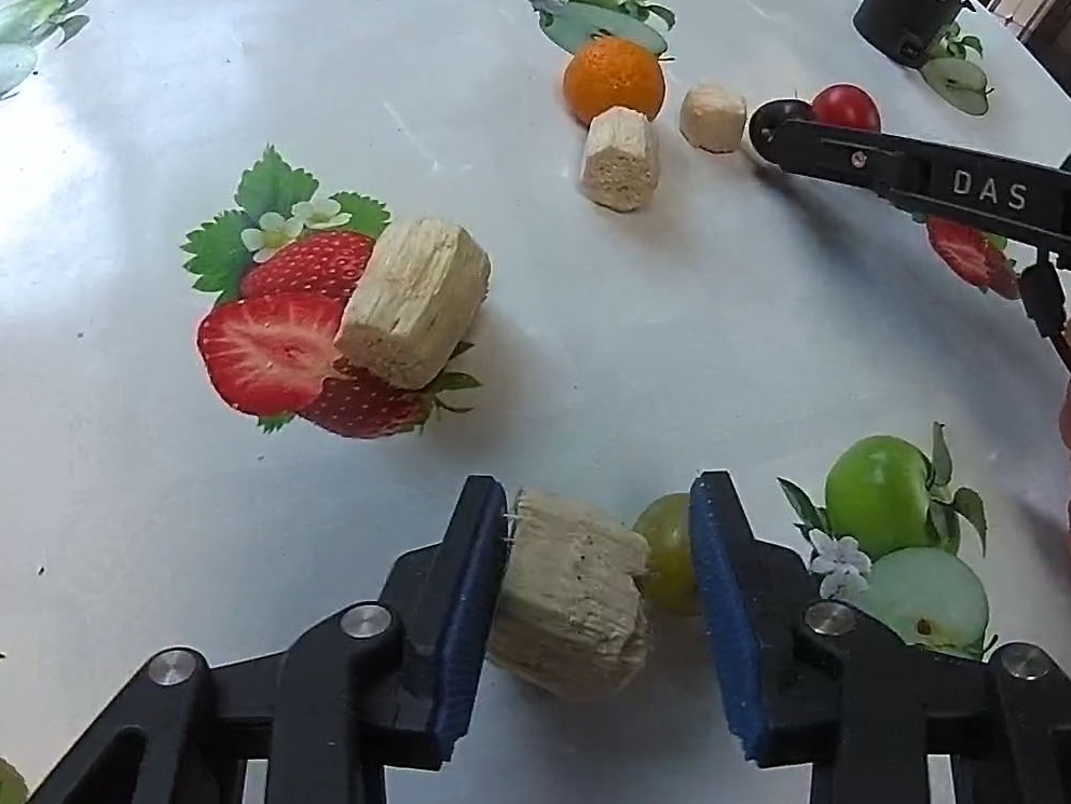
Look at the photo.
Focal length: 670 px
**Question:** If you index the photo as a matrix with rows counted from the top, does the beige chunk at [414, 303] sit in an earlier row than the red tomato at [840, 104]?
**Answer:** No.

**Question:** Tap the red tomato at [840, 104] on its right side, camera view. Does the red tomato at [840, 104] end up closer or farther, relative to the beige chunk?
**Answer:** Closer.

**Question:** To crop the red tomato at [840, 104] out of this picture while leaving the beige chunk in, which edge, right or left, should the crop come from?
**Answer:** Right.

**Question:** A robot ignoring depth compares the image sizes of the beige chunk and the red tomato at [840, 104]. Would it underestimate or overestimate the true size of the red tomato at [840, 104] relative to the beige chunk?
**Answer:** Underestimate.

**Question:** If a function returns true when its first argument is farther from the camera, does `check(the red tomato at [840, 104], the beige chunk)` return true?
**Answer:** Yes.

